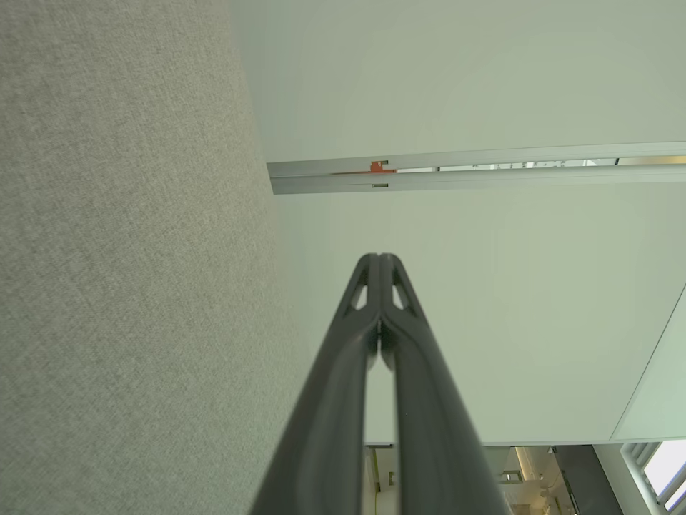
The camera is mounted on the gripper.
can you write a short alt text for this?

a dark gripper in front of a textured grey surface and pale panels, seen at a tilted angle.

What's the distance from my viewpoint to pixel (538, 314)? No need to be exact. Don't use digits.

Eight hundred fifty-five millimetres.

Give the depth of the felt-like tabletop at (68, 272) relative to the camera. No need to be exact. Don't use digits.

One hundred sixty-three millimetres.

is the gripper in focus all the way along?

no, the nearest part is blurry

Is pixel (238, 174) nearer the camera than pixel (556, 28), or is it the reverse?

Pixel (238, 174).

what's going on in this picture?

a closed dark gripper points out over a grey, fabric-like surface beside big pale panels, with a narrow gap between two of them and part of a room showing at the lower right.

